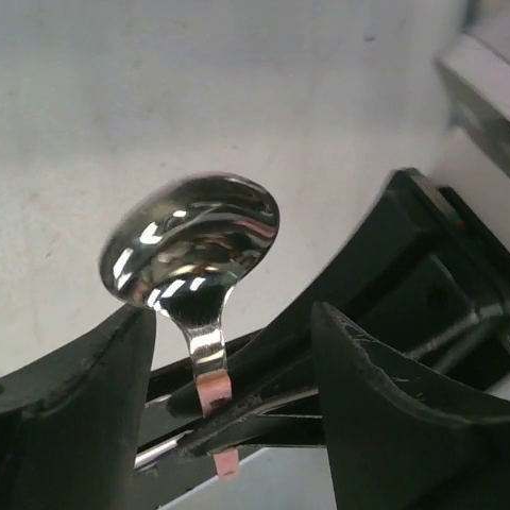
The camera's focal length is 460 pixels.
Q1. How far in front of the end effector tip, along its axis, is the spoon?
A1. 11 mm

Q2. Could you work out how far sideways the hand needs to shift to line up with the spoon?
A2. left by 12 mm

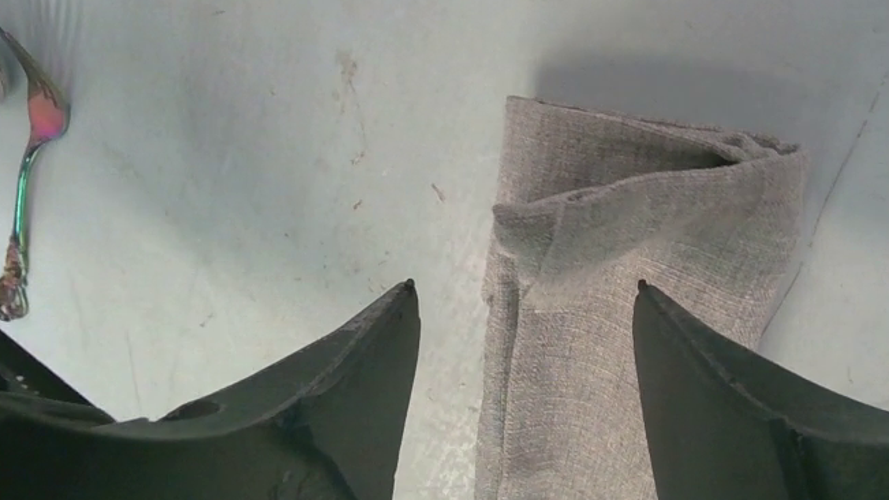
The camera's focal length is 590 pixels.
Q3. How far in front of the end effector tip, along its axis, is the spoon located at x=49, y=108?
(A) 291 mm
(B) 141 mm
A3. (B)

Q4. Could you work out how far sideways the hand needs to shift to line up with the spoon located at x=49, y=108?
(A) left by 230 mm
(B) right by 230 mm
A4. (A)

